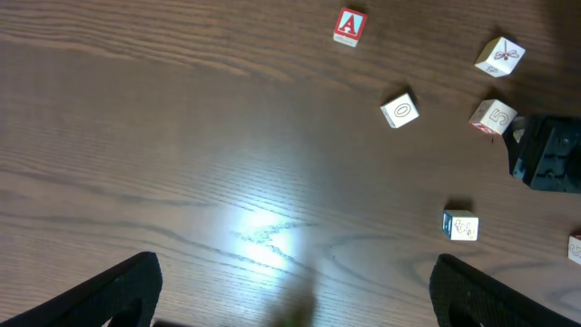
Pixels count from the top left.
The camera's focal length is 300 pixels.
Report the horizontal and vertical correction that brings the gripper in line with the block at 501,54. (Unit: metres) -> right 0.232 m / up 0.038 m
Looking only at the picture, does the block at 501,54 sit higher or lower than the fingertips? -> higher
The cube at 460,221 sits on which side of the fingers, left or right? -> right
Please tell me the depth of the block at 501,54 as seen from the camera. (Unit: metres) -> about 0.323 m
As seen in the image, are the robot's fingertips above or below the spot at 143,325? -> above
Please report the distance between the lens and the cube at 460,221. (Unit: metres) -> about 0.354 m
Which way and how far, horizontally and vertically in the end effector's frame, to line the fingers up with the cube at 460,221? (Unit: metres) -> right 0.203 m / down 0.145 m
